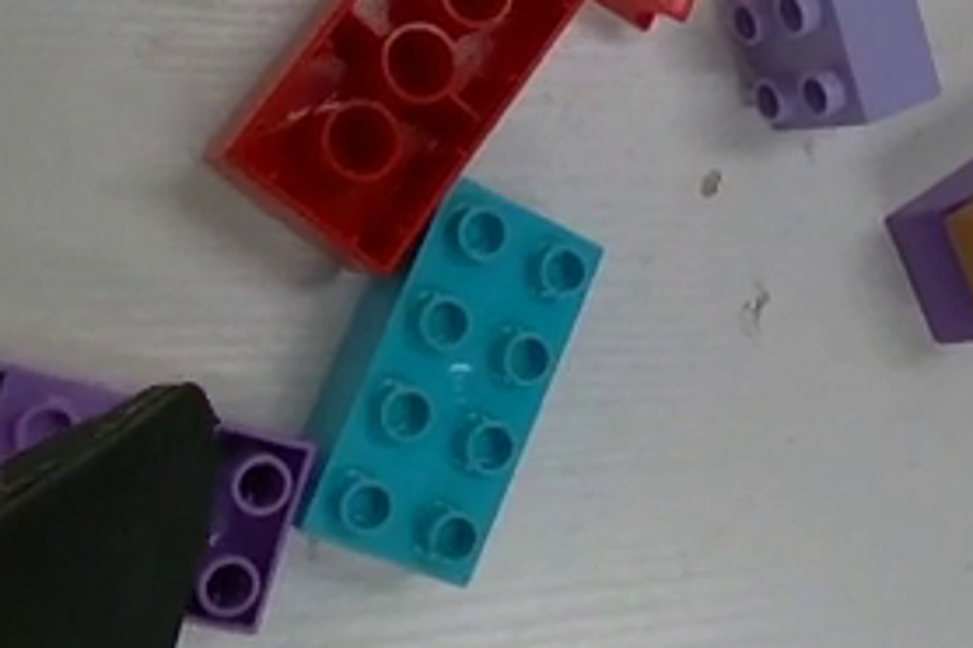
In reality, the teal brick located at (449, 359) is 3.6cm wide.
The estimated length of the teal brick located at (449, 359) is 6.2cm.
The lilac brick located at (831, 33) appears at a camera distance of 25.3cm.
